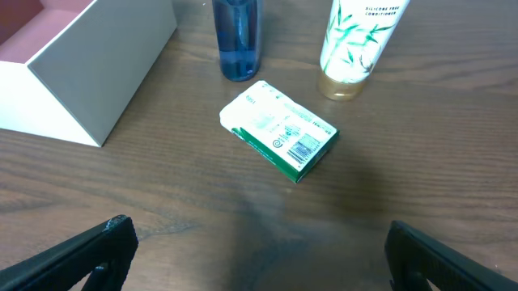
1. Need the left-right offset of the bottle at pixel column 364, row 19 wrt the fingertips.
0.079 meters right
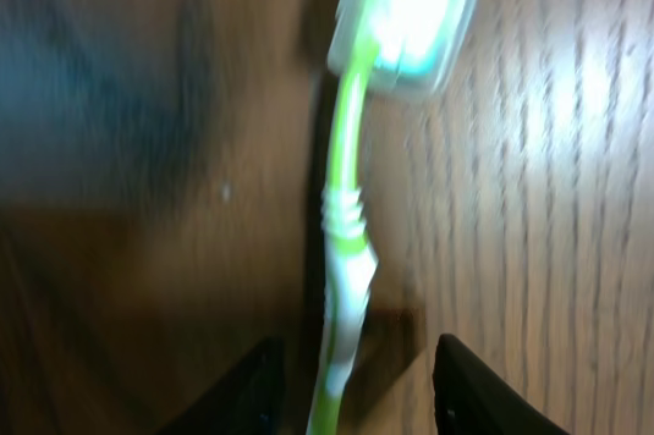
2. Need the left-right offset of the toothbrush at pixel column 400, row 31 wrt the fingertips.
0.010 meters right
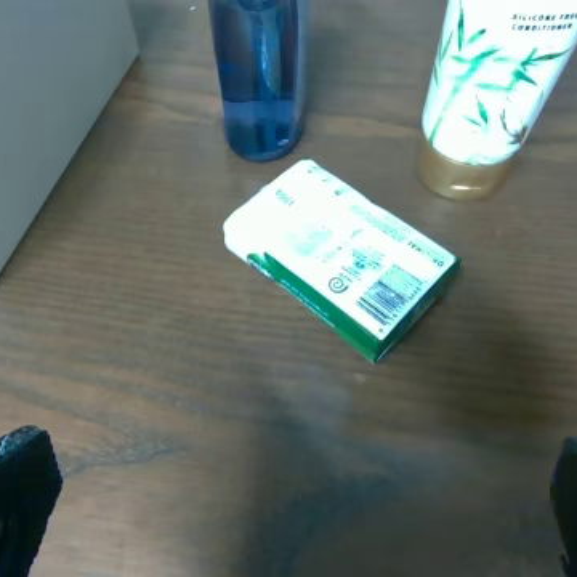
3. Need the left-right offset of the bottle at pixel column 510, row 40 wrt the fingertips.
0.079 meters right
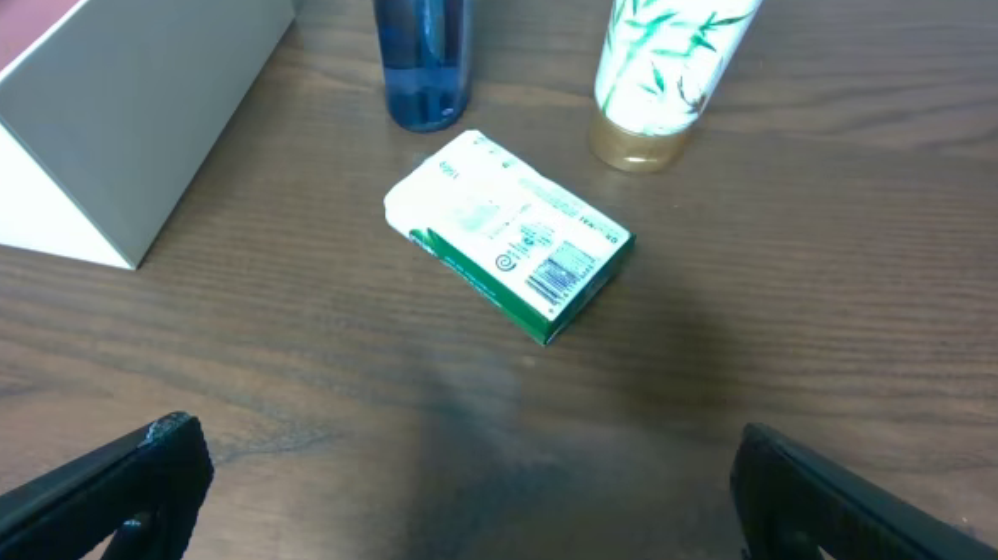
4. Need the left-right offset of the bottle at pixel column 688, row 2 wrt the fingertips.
0.079 meters right
